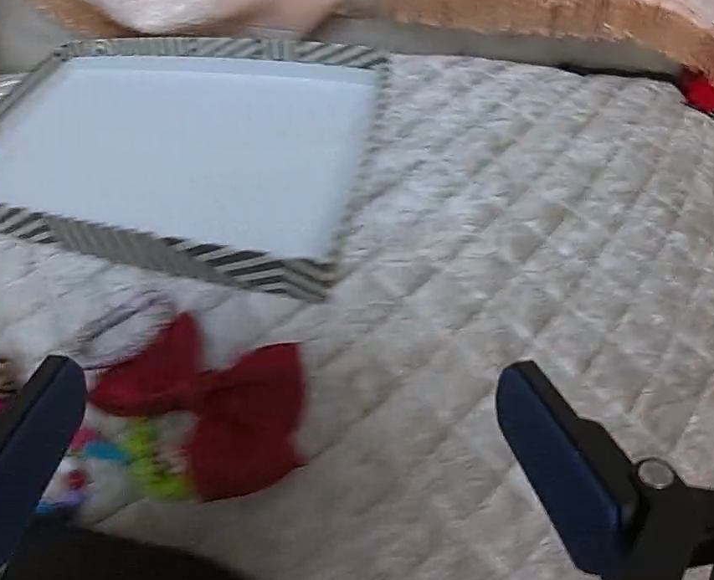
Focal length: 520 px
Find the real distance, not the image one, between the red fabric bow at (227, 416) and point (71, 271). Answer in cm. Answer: approx. 16.1 cm
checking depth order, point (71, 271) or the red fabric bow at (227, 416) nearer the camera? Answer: the red fabric bow at (227, 416)
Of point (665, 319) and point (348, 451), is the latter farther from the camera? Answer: nope
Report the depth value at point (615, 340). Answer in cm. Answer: approx. 26.2 cm
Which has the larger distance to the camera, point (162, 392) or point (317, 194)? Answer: point (317, 194)
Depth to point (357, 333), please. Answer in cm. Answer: approx. 26.9 cm
